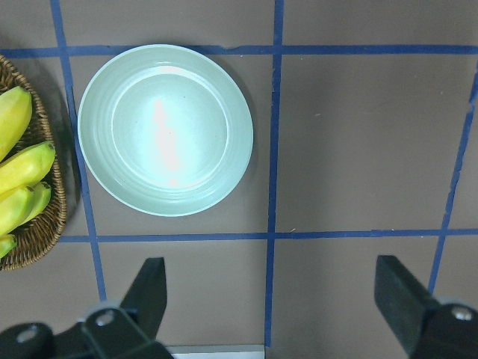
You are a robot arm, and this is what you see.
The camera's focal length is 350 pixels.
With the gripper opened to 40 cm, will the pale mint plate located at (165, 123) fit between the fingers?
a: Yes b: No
a
